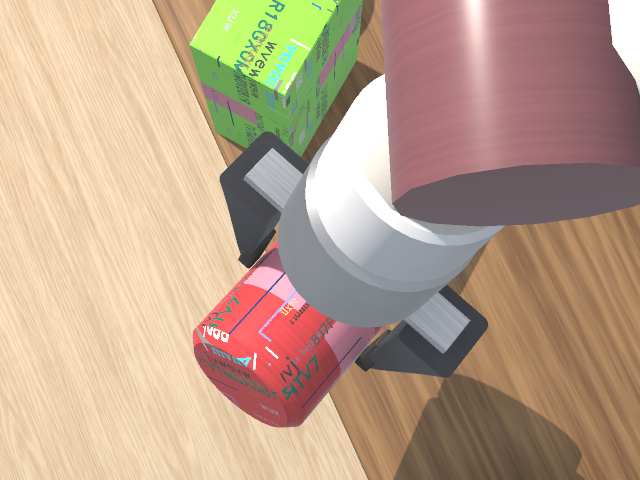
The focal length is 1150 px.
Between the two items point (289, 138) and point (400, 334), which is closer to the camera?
point (400, 334)

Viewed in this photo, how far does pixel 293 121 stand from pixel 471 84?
14.96 inches

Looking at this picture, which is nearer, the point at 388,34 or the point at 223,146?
the point at 388,34

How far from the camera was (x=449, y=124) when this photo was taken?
33.1 centimetres

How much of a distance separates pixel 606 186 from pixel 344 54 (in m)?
0.43

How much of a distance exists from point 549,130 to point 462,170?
0.087ft

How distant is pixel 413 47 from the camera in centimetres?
34.6

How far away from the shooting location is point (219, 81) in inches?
26.82

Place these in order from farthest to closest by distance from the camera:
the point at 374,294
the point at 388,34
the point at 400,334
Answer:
the point at 400,334, the point at 374,294, the point at 388,34

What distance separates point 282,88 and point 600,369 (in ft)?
1.01

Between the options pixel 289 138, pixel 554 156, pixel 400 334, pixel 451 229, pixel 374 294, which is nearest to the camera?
pixel 554 156

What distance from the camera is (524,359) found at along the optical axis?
0.78 metres

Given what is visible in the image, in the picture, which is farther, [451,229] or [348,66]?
[348,66]

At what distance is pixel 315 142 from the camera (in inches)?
31.89

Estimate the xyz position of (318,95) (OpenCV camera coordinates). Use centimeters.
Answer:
(-0.1, -9.3, 74.2)

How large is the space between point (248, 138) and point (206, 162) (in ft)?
2.91

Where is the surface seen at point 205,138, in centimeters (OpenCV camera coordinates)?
(-16.5, -14.6, 166.1)

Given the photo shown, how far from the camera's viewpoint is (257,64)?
2.100 feet

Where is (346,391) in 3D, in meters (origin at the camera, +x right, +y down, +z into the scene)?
(0.018, 0.102, 0.777)

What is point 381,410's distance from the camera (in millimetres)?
774

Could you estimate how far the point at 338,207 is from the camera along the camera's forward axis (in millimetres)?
440

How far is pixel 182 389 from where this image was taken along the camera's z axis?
1.59m

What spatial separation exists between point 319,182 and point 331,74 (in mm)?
305
